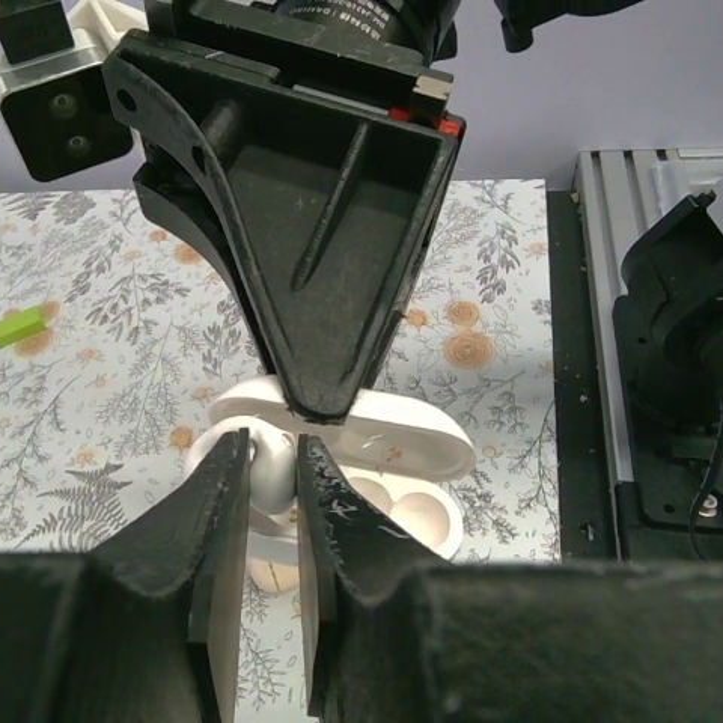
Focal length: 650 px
In the left-right direction, how far is the charging case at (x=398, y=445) from the fingers? (in mm) Reply in plain English. The arm's lateral step to align the jaws with the charging case is 31 mm right.
